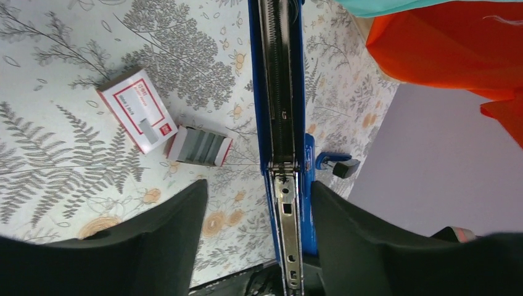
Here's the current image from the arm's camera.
Operator: Does the box at (129, 95) lie closer than 100 mm to the tips of the claw?
Robot: no
Operator: Is the tool tip left of the cloth at (465, 55)?
Robot: yes
Operator: What is the projected distance from the fingertips to the cloth at (465, 55) along the approach direction?
Robot: 240 mm
